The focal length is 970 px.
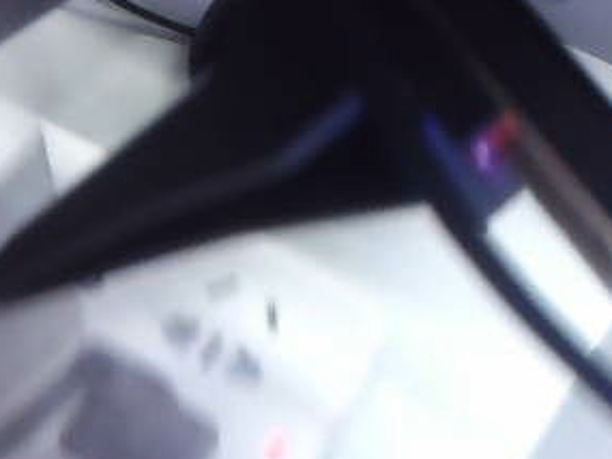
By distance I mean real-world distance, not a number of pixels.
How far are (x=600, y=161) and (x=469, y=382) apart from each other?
130 mm

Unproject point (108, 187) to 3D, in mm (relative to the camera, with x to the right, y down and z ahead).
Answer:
(-29, -6, 147)

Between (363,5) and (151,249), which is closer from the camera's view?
(363,5)

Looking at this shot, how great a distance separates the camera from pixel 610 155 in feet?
0.42

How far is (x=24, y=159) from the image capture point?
16.7cm

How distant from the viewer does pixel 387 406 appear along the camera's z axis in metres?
0.24

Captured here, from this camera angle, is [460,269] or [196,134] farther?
[460,269]

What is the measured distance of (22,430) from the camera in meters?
0.21

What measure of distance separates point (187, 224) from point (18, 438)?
3.43 inches

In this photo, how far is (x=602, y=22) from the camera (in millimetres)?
411

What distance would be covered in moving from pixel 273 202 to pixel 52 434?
9.1 cm

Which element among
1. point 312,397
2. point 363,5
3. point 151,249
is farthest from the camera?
point 312,397

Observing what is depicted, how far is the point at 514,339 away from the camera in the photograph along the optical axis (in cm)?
25.7

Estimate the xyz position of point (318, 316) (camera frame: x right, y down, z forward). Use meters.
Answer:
(0.003, 0.021, 0.236)

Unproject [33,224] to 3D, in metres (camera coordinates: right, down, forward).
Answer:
(-0.042, -0.001, 0.154)

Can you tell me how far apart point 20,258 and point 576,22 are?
1.034 feet

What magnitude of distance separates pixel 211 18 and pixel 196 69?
0.060 ft

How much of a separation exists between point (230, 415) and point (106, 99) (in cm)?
11.6

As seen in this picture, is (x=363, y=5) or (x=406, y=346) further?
(x=406, y=346)

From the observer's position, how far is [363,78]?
0.12 metres

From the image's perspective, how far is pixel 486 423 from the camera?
0.24 meters

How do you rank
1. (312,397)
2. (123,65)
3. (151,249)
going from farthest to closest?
(123,65)
(312,397)
(151,249)

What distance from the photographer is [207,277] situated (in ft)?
0.77
